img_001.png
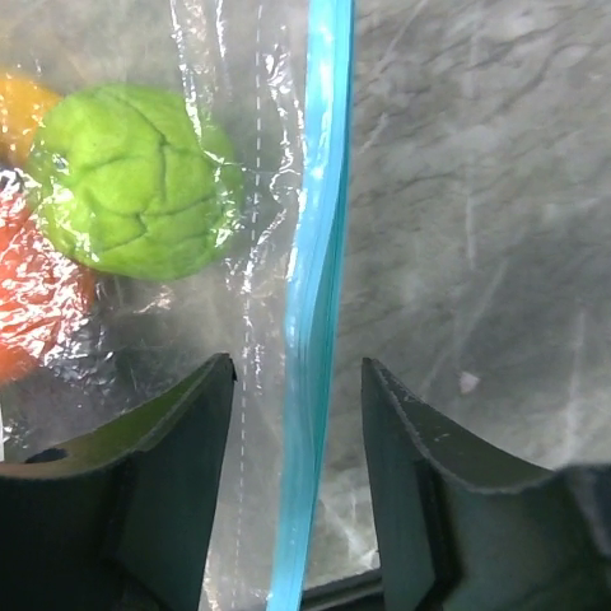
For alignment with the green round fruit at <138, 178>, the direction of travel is left.
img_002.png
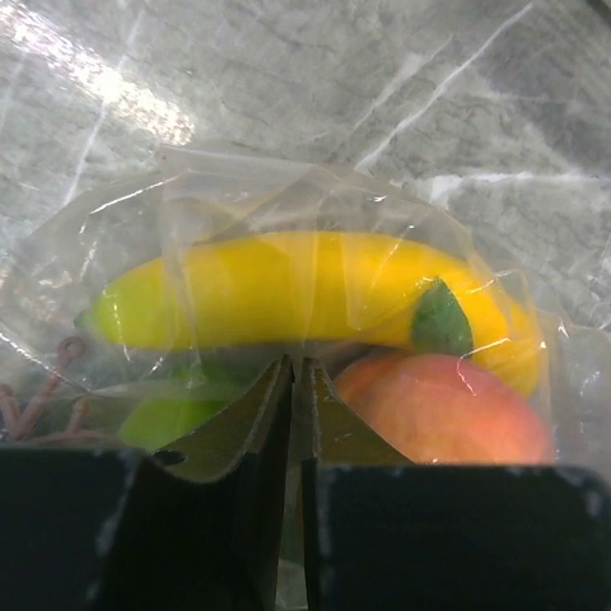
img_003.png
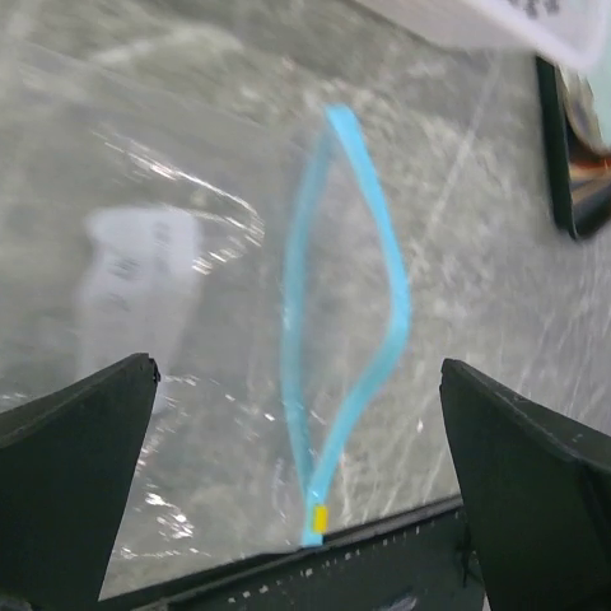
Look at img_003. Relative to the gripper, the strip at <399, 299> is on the right.
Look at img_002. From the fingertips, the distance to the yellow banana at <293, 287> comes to 2.4 cm.
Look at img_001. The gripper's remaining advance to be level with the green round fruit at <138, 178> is 4.1 cm.
